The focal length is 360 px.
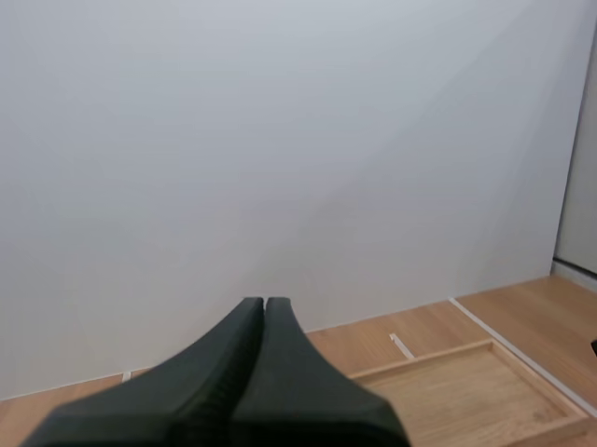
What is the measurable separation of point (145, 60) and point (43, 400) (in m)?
0.534

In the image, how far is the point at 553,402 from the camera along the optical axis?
1.358 ft

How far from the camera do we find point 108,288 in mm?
546

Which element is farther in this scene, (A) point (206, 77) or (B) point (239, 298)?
(B) point (239, 298)

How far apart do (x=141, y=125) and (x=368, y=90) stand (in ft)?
1.103

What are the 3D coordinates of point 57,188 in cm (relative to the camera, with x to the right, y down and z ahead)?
(-32.2, -4.4, 46.6)

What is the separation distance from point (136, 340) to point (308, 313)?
0.973 feet

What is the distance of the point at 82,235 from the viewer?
50.1 centimetres

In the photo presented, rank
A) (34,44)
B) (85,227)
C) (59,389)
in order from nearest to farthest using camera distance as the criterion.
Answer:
(34,44)
(85,227)
(59,389)

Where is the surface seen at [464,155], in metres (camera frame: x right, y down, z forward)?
(0.299, -0.127, 0.679)

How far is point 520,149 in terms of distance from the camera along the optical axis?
2.370 feet

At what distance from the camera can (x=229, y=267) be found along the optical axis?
23.78 inches

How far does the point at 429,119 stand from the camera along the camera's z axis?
0.623 meters

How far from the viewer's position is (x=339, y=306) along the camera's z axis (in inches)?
25.59

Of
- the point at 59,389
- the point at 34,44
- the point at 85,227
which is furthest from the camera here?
the point at 59,389

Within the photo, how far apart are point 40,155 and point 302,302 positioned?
465mm

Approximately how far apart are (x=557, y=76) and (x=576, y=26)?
0.083 metres

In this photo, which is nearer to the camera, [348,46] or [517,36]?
[348,46]

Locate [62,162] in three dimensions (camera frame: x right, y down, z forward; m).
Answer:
(-0.308, -0.076, 0.456)

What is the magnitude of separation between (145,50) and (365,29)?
0.998 feet

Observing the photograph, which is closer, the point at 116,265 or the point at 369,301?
the point at 116,265

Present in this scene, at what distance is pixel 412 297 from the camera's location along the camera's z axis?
63.5 cm

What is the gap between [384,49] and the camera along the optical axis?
0.547 meters
